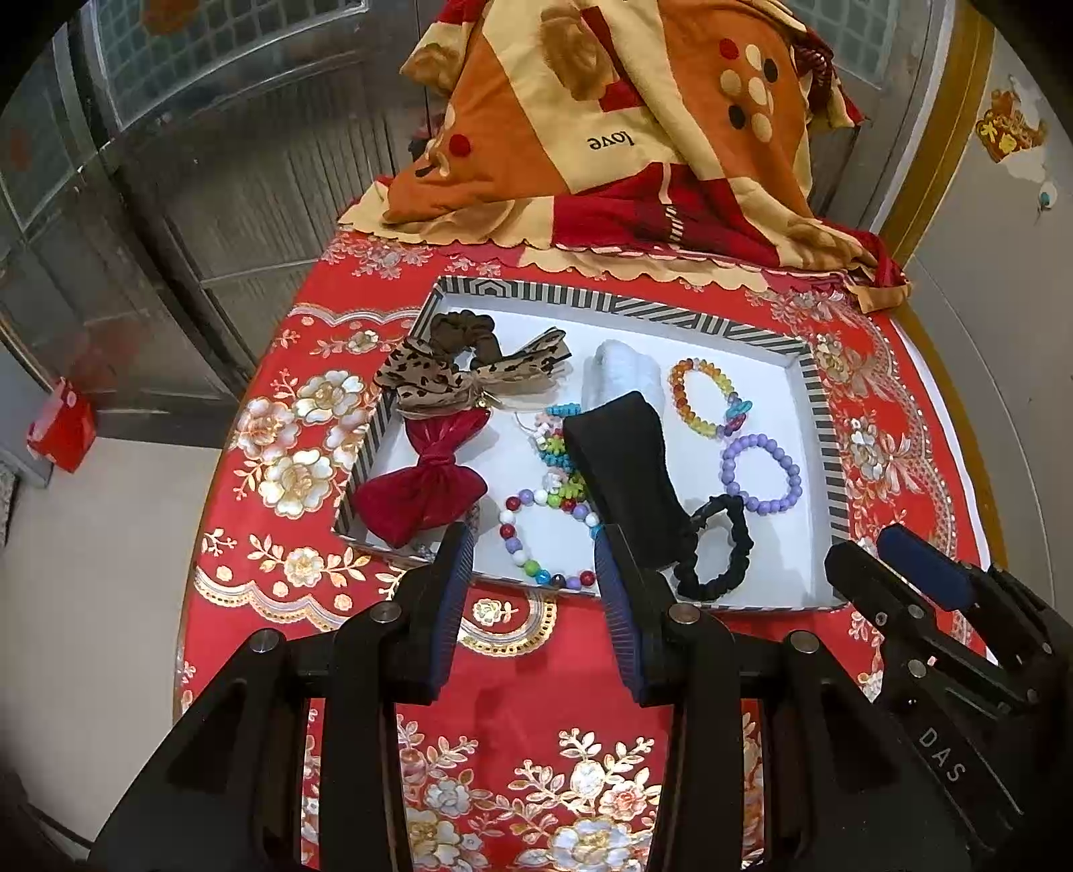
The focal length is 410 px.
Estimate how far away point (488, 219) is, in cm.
39.9
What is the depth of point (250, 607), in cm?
22.0
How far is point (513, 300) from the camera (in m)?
0.335
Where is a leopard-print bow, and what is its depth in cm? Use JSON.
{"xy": [430, 386], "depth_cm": 26.6}
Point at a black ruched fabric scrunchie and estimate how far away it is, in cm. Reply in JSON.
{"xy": [691, 588], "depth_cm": 22.2}
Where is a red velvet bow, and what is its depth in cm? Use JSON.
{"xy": [430, 495], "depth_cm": 23.5}
